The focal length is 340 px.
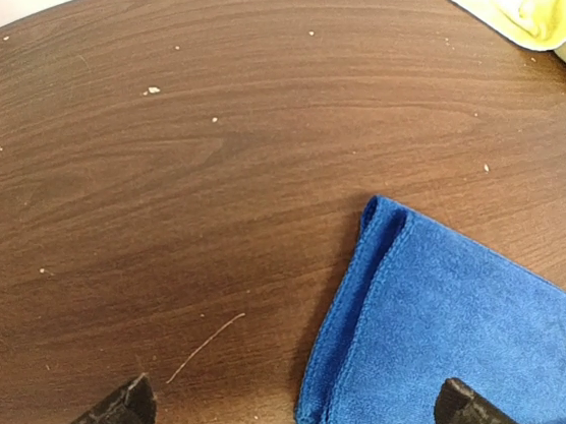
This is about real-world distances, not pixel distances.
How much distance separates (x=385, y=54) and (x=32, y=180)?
288 mm

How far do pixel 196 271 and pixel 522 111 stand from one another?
0.31 metres

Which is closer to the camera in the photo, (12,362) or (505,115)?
(12,362)

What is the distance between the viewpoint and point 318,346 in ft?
0.53

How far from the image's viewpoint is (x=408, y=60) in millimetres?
264

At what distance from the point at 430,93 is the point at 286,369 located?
23.1cm

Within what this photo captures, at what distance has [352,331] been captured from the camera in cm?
16.4

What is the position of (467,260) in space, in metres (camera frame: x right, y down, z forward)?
(0.109, 0.028, 0.181)

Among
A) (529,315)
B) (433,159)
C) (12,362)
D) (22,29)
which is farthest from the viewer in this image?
(22,29)

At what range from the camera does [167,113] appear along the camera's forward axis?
0.22 metres

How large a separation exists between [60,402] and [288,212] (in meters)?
0.17

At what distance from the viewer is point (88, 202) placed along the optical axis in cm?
18.6

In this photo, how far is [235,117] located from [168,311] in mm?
129

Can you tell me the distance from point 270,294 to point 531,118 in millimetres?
292

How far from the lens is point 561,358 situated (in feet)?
0.53

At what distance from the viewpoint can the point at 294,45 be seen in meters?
0.25

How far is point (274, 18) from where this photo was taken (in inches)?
10.53

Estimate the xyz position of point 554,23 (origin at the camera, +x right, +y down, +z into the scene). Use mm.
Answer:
(334, -240, 289)

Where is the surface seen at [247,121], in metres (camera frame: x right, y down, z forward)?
(-0.023, -0.059, 0.219)

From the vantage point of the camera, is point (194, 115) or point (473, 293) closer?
point (473, 293)

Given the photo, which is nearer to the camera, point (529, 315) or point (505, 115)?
point (529, 315)

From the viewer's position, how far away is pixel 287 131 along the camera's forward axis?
21.8cm

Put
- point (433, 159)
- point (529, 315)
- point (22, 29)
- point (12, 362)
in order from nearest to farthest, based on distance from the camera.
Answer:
point (12, 362)
point (529, 315)
point (433, 159)
point (22, 29)
